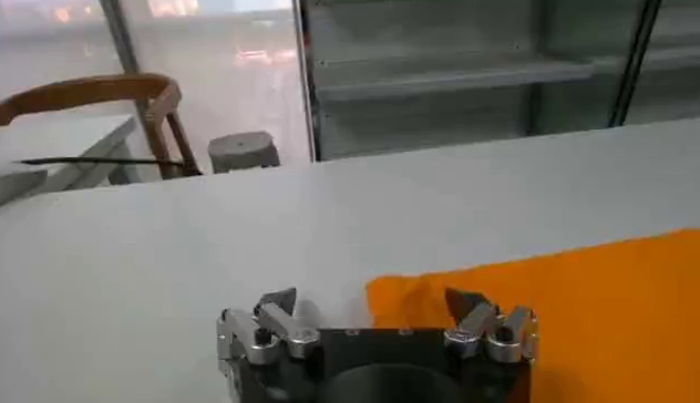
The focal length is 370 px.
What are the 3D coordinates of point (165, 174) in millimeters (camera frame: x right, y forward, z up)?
(-554, 1092, 81)

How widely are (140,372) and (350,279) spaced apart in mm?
132

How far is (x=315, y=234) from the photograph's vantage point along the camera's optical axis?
30.2cm

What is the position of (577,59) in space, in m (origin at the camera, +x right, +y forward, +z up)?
(0.786, 1.258, 0.491)

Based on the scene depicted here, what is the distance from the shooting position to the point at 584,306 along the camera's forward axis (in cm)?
21.5

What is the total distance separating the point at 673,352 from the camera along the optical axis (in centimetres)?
18.5

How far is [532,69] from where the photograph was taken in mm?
1170

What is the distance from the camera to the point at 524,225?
0.29 m

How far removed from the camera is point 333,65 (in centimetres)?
134.6

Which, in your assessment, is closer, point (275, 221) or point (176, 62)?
point (275, 221)

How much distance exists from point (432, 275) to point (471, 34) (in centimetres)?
141.5

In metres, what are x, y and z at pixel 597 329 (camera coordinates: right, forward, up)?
(0.137, 0.200, -0.071)

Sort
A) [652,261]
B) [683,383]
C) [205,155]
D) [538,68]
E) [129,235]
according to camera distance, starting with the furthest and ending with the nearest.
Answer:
[205,155]
[538,68]
[129,235]
[652,261]
[683,383]

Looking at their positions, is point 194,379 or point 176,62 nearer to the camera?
point 194,379

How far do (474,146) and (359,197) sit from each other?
18.2 centimetres

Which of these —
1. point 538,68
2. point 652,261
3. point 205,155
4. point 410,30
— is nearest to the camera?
point 652,261

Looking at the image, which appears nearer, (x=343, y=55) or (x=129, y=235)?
(x=129, y=235)

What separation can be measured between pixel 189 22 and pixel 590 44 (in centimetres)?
146.5

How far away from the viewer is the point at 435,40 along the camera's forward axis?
4.574ft

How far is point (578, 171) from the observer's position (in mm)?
372

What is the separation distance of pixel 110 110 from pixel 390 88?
3.866 feet

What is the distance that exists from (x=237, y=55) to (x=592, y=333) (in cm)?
160.6

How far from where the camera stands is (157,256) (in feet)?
0.94
